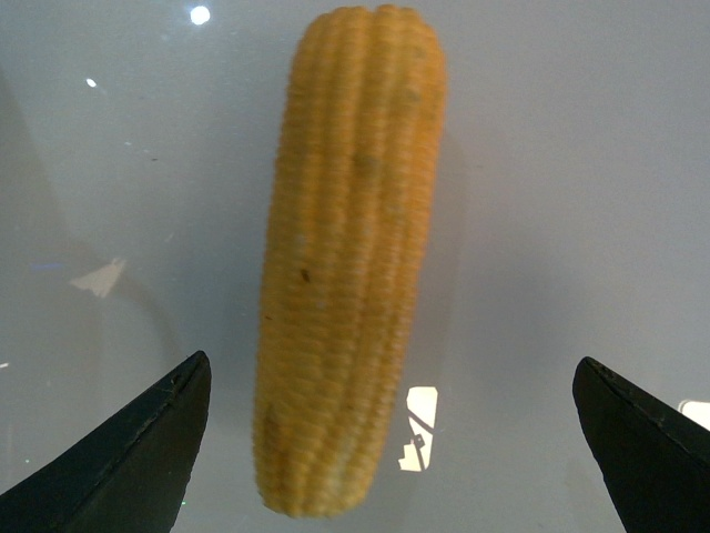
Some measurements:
(1) Give me the depth of the spot at (185, 317). Reply in plain English.
Solution: About 17.1 centimeters.
(2) Give me the depth of the spot at (589, 319). Reply in plain English.
Solution: About 17.0 centimeters.
(3) Give me the depth of the spot at (658, 369). Reply in plain English.
Solution: About 16.9 centimeters.
(4) Give me the depth of the spot at (428, 50). Reply in plain English.
Solution: About 12.7 centimeters.
(5) Give me the depth of the spot at (382, 366). Reply in plain English.
Solution: About 12.5 centimeters.
